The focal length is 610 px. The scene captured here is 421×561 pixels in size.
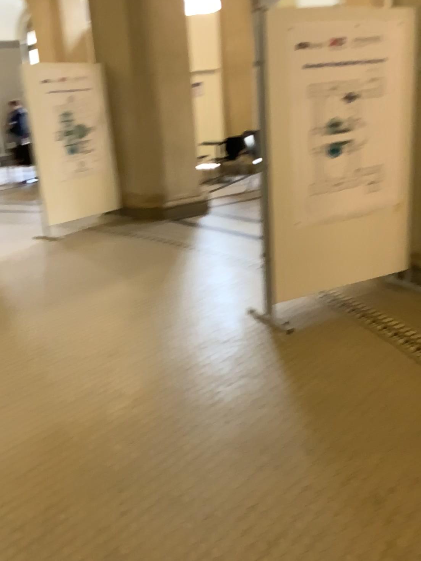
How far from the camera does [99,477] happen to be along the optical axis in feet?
8.30

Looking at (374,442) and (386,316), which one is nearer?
(374,442)

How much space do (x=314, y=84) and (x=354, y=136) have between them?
0.47 metres

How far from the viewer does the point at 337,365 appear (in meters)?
3.41

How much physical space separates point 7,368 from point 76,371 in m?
0.45

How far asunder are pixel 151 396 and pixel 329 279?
169 cm

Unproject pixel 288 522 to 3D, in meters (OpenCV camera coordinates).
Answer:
(0.28, 0.88, 2.18)

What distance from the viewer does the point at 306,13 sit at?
12.1 feet

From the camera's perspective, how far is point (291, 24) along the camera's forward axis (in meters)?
3.65

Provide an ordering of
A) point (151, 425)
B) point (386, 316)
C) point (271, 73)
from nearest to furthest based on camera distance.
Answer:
1. point (151, 425)
2. point (271, 73)
3. point (386, 316)

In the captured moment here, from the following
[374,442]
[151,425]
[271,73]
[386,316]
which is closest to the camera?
[374,442]

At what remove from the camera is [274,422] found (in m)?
2.86

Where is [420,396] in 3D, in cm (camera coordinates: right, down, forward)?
(105, 58, 301)

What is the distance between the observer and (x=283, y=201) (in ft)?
12.7

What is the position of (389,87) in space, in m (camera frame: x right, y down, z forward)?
(1.21, -1.31, 4.11)

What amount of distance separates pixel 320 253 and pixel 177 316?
1.11 metres

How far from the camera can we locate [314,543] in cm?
207

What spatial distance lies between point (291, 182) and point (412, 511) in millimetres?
2247

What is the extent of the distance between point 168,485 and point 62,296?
8.97 ft

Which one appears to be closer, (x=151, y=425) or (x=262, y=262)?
(x=151, y=425)

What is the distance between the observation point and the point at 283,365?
11.4 ft

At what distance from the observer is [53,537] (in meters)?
2.20
